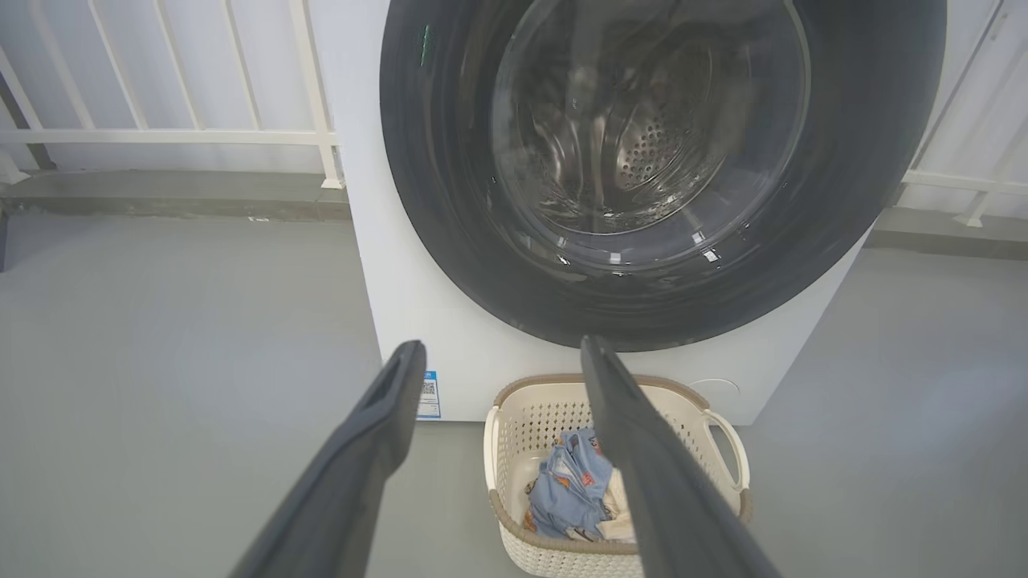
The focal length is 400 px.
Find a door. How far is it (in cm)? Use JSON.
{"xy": [450, 264], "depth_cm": 41.0}
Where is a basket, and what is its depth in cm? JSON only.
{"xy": [521, 417], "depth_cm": 55.3}
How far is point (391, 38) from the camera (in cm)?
30.5
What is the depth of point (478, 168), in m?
0.377
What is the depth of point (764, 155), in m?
0.394
